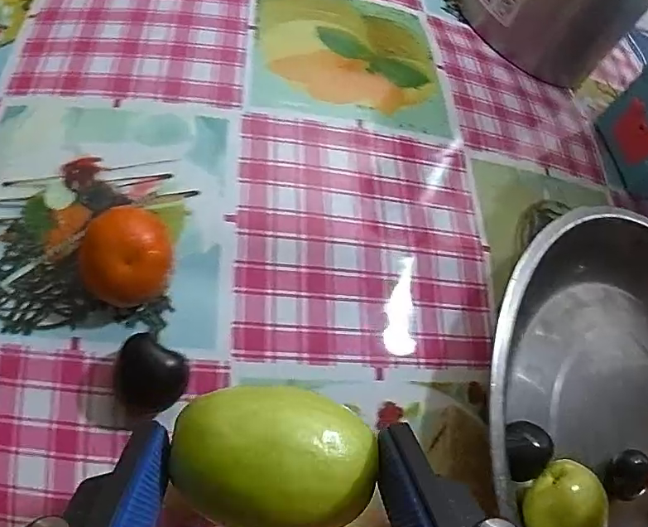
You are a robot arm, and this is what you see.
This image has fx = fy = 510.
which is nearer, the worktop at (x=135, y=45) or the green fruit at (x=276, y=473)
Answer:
the green fruit
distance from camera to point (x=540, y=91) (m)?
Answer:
0.331 m
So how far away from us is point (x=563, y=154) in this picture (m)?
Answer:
0.306 m
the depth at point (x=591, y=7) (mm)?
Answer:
279 mm
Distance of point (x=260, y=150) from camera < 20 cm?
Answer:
no
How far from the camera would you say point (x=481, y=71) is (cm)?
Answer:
31.4 cm
